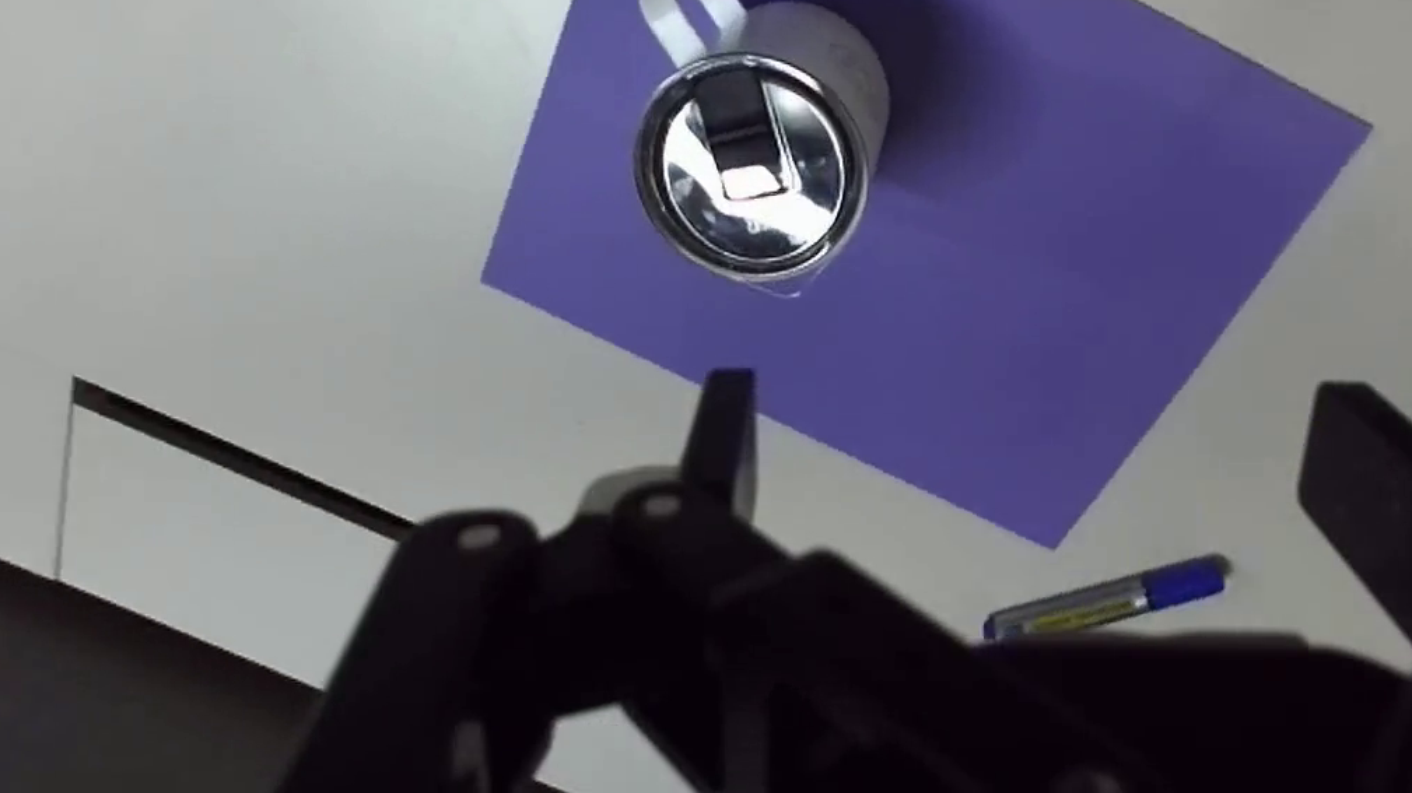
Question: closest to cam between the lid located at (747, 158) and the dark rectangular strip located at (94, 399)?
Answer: lid

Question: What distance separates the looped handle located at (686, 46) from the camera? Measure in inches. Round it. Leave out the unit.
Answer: 14

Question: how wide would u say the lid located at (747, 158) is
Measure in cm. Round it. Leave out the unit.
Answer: 8

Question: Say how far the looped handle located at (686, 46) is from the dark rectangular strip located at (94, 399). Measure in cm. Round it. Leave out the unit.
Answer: 47

